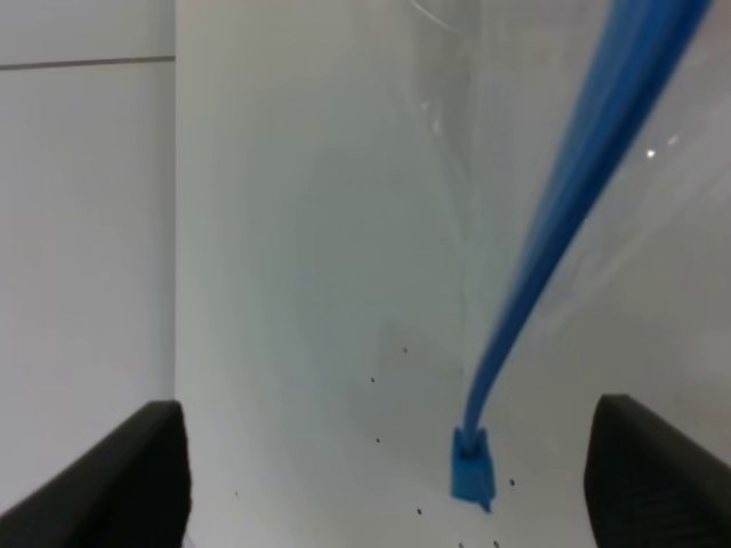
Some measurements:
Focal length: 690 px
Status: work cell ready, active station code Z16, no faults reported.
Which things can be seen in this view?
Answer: blue strip, clear plastic, pale surface, dark gripper fingers
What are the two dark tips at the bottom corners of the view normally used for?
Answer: gripping and picking things up
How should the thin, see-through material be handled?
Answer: gently, so it doesn't tear
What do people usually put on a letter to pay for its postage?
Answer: a stamp
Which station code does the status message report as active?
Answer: The active station code is Z16.
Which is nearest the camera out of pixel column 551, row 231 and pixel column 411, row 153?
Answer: That's pixel column 551, row 231.
